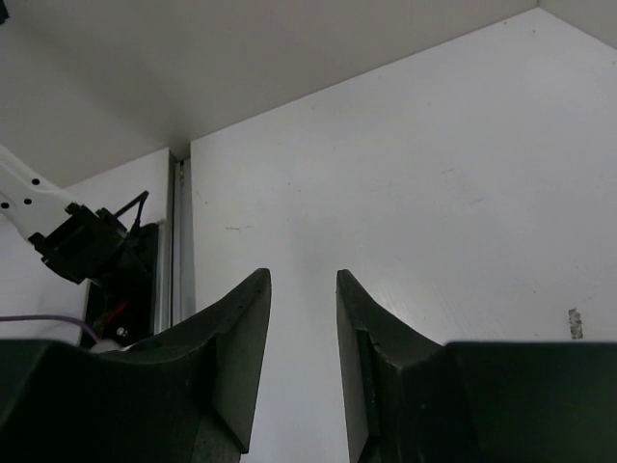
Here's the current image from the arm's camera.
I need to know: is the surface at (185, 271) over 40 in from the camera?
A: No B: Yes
A
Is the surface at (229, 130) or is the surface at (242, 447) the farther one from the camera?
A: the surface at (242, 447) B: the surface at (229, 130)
B
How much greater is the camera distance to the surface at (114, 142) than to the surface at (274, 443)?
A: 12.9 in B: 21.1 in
A
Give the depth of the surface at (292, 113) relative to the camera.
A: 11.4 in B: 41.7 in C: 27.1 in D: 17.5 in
C
